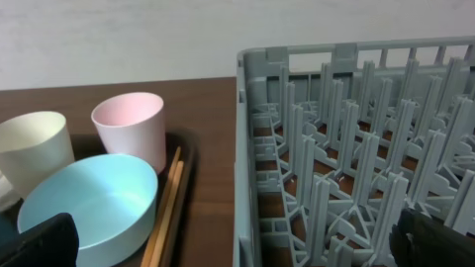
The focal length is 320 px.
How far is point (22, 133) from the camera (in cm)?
34.3
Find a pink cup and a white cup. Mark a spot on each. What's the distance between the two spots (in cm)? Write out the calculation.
Pink cup: pixel (126, 128), depth ≈ 31.7 cm
White cup: pixel (45, 154), depth ≈ 30.8 cm
Difference in the image plane ≈ 8.0 cm
Depth difference = 31.7 - 30.8 = 0.9 cm
Straight-line distance = √(difference in the image plane² + depth difference²) = √(8.0² + 0.9²) = 8.1 cm
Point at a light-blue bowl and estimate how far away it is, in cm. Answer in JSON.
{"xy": [101, 189], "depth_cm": 33.5}
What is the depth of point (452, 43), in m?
0.42
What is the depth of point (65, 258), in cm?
9.0
